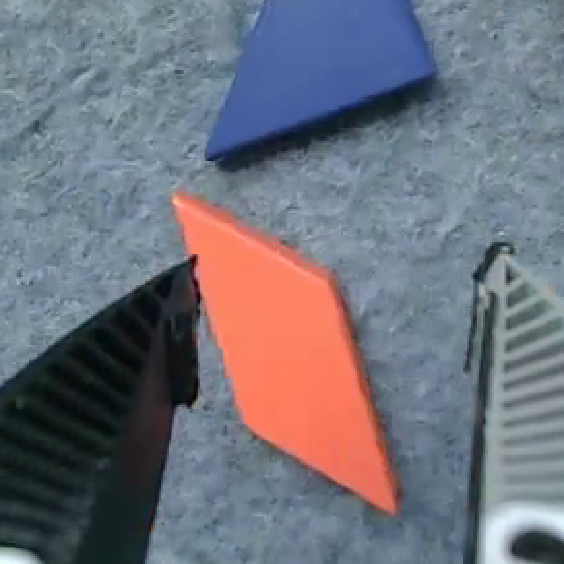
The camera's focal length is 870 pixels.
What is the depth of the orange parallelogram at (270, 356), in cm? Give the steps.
Real size ~ 2.5 cm
Endpoints: (227, 371), (349, 332)
Size in the image = sqrt((349 - 227)**2 + (371 - 332)**2) = 128 px
Depth = focal length * real size / size in the image = 870 * 2.5 / 128 = 17.0 cm
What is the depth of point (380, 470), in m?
0.169
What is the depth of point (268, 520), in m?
0.184
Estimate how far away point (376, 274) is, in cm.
17.4
